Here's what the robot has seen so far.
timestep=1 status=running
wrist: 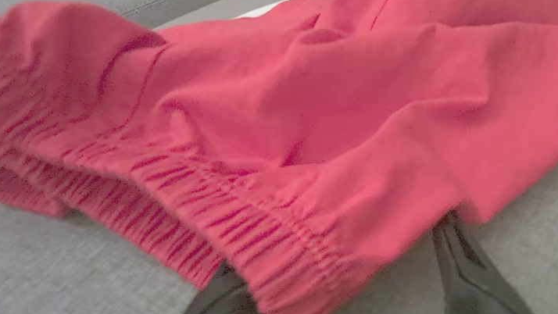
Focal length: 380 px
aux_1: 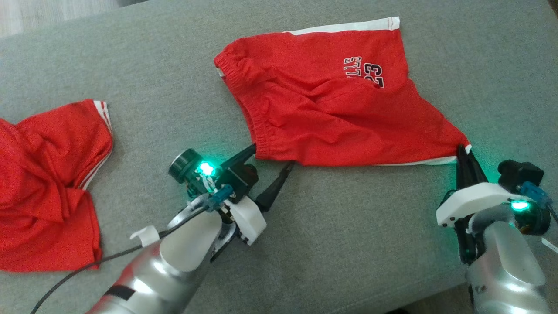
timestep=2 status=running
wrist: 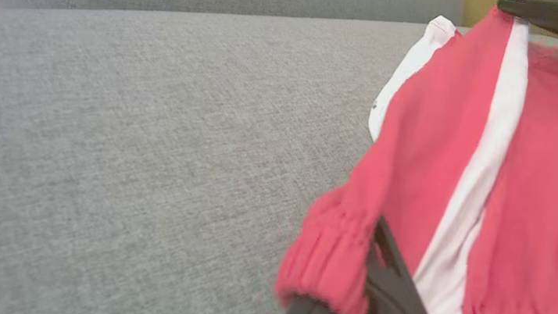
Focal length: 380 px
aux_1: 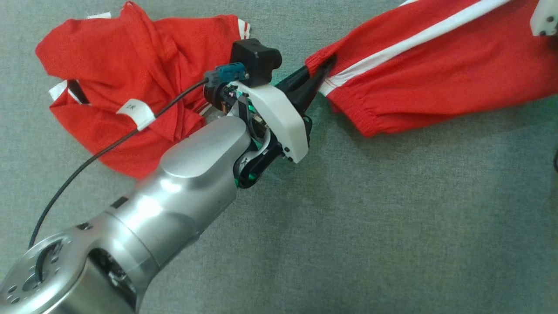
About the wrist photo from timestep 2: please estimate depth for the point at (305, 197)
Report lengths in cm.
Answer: 15.0
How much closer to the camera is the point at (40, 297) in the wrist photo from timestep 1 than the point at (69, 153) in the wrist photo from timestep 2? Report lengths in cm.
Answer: 2.3
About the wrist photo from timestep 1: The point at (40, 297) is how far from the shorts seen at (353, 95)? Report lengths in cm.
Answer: 11.4
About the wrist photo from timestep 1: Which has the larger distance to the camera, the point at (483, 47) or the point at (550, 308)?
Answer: point at (483, 47)
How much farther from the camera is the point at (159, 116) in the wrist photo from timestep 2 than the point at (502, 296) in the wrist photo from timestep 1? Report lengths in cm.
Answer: 9.8
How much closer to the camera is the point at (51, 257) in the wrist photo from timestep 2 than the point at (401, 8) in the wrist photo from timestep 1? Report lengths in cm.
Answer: 4.3
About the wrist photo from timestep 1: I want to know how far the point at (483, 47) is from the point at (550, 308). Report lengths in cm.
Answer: 9.9
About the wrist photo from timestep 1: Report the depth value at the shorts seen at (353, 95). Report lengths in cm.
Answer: 13.0
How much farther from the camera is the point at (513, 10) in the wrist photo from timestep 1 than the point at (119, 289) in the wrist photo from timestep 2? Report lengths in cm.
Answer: 5.3
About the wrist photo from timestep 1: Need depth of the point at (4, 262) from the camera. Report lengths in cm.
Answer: 13.7
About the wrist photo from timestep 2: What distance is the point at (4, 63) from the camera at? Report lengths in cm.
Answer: 17.0
